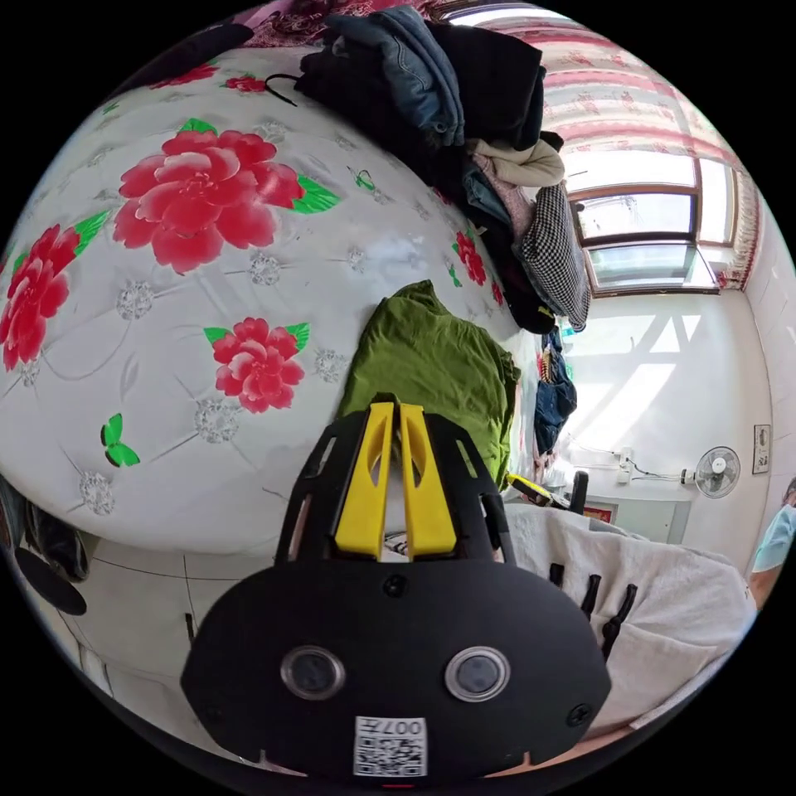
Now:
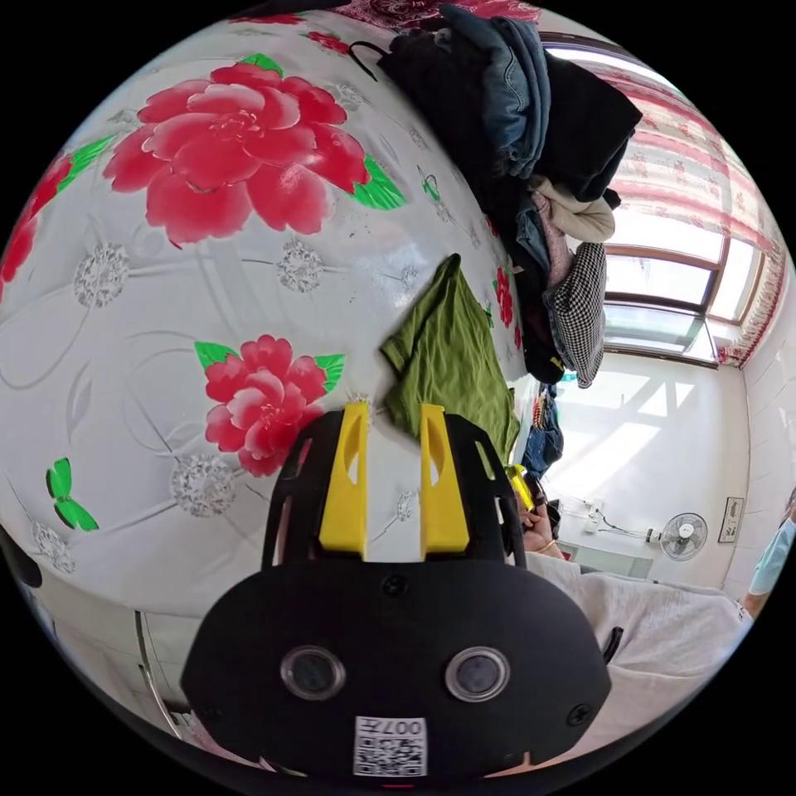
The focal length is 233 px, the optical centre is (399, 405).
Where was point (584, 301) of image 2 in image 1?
[550, 243]
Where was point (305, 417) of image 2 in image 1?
[285, 371]
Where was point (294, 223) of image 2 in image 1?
[254, 241]
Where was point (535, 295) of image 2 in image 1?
[505, 250]
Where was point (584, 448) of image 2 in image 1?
[603, 398]
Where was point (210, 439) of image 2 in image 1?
[219, 388]
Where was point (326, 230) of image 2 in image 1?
[277, 240]
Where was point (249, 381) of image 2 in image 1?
[241, 348]
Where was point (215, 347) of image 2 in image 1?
[216, 329]
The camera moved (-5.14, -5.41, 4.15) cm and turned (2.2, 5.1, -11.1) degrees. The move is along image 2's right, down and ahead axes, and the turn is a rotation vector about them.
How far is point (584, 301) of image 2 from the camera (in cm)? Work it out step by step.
Same point in image 1: (550, 243)
Lens distortion: too large to triangulate
Estimated depth: about 45.2 cm
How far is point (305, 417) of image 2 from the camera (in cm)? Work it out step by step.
Same point in image 1: (285, 371)
Lens distortion: too large to triangulate
Estimated depth: about 14.5 cm
